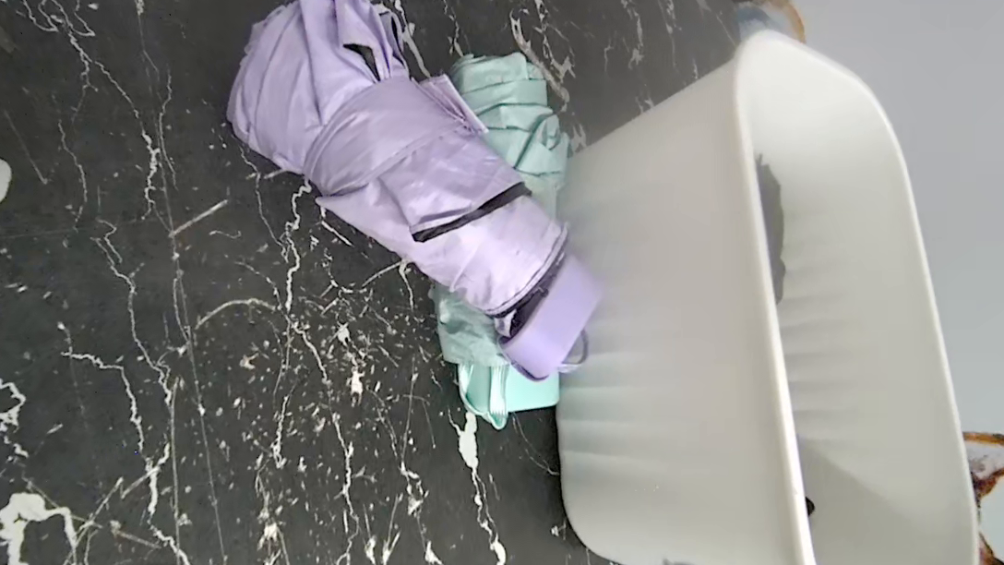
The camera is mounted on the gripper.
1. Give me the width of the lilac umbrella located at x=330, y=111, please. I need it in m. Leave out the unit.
0.064
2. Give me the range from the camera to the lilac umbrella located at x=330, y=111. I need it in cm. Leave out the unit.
23.9
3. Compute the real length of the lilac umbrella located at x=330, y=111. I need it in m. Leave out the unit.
0.180
